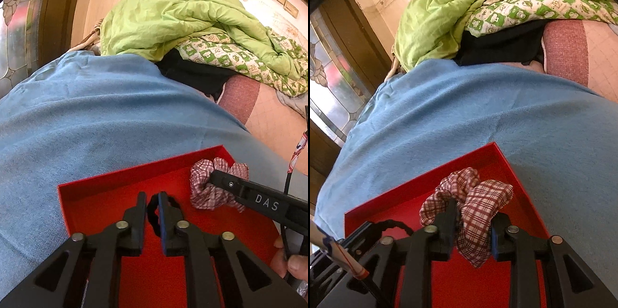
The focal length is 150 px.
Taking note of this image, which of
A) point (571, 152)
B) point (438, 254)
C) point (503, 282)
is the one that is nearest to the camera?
point (438, 254)

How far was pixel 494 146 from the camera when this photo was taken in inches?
5.86

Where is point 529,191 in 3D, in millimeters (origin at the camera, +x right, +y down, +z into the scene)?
(71, 40, 142)

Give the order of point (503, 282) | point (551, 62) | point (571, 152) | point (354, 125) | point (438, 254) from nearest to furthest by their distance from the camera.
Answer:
1. point (438, 254)
2. point (503, 282)
3. point (571, 152)
4. point (551, 62)
5. point (354, 125)

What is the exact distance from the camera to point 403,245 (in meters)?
0.065

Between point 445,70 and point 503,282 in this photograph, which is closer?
point 503,282

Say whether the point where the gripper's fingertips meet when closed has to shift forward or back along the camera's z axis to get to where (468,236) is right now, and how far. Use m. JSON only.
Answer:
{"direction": "back", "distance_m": 0.044}

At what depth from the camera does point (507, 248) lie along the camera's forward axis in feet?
0.206

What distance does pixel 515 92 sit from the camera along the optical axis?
0.236m

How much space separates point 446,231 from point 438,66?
38.1 centimetres

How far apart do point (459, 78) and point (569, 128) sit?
0.218m

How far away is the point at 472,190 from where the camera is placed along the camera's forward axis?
10.6 cm

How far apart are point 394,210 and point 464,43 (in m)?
0.434

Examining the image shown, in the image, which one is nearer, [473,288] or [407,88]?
[473,288]

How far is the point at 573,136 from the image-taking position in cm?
15.9

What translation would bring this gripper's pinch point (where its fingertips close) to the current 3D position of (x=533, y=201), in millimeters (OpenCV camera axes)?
(66, 4, 9)

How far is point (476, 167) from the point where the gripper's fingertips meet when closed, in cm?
5.0

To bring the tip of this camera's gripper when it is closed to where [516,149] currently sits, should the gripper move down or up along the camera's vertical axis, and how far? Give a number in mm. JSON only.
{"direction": "up", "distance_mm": 52}

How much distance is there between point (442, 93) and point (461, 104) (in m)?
0.047

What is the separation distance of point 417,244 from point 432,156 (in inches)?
5.87

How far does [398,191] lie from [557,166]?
7.60 inches

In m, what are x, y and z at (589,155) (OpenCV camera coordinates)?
(0.161, -0.002, 0.137)

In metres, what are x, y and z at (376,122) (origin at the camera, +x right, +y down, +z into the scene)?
(-0.215, -0.080, 0.306)

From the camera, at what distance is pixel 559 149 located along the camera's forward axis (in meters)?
0.156

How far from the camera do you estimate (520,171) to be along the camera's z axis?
0.521ft

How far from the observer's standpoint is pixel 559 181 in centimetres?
13.5
